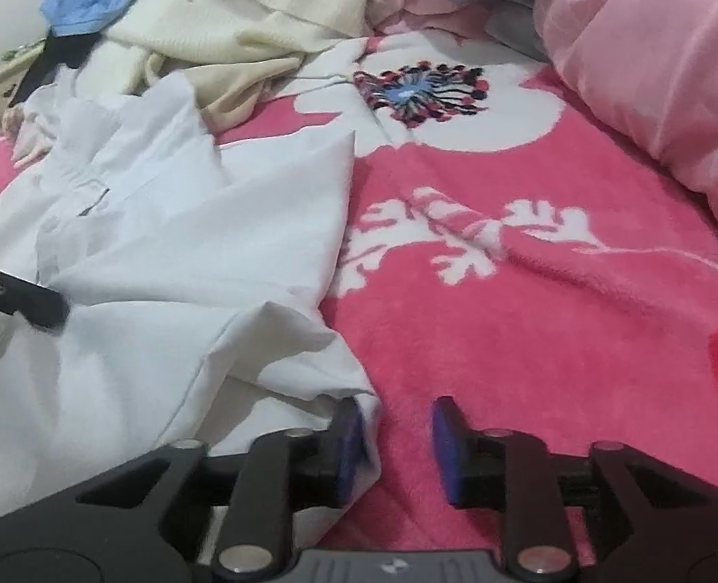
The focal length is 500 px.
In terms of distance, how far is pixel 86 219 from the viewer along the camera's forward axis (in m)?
0.273

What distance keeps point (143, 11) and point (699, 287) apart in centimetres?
51.7

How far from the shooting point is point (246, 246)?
0.213 m

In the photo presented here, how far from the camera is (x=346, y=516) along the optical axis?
139mm

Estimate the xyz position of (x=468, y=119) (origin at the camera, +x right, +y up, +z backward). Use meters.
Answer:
(0.068, 0.108, -0.301)

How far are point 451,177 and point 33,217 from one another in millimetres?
337

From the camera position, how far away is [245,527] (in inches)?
2.53

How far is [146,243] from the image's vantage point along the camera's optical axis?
0.214 metres

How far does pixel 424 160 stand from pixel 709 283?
0.163 meters

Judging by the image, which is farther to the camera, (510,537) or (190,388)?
(190,388)

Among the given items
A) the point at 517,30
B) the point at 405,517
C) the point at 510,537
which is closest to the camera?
the point at 510,537

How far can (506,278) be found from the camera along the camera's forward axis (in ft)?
0.638

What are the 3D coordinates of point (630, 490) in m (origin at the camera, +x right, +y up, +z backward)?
(0.042, -0.032, -0.068)

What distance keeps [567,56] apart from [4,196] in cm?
52.3

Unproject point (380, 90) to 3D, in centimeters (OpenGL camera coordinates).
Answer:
(1.5, 15.1, -36.1)

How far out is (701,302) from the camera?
0.506 feet

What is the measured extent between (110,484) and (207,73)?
0.405 m

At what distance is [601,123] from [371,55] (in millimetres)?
251

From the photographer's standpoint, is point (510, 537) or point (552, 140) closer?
point (510, 537)

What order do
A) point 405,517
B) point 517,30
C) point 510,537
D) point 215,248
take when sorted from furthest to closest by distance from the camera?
point 517,30
point 215,248
point 405,517
point 510,537

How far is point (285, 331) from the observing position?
156 millimetres

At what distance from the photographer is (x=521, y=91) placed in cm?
31.0

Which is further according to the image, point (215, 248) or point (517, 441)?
point (215, 248)
